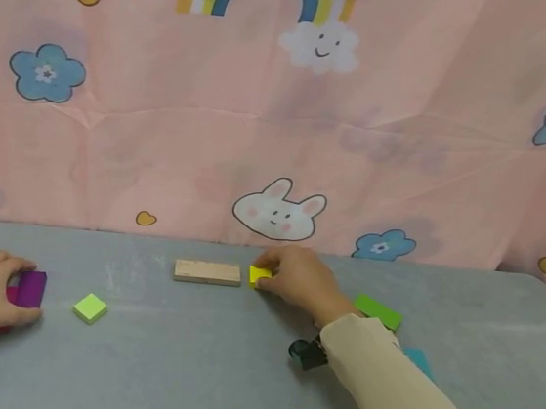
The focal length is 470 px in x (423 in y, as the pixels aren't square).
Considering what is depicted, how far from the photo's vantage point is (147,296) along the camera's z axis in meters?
0.611

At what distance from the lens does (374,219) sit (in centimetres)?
69.8

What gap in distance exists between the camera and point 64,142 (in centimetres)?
56.5

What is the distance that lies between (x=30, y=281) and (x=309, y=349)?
357 millimetres

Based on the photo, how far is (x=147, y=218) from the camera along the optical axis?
2.207 feet

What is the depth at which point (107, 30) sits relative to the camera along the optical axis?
0.475m

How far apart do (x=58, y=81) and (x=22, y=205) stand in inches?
9.23

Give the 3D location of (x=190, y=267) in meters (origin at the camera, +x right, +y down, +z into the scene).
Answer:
(-0.113, 0.097, 0.647)

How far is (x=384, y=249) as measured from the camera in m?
0.736

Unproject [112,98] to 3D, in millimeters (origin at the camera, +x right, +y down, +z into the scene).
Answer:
(-188, -139, 532)

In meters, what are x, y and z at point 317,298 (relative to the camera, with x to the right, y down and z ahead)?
(0.047, 0.115, 0.554)

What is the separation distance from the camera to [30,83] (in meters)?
0.501

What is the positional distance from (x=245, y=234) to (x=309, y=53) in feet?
1.011

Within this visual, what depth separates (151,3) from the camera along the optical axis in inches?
18.20

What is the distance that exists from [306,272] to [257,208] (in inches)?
5.46

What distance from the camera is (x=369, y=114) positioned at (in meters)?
0.581
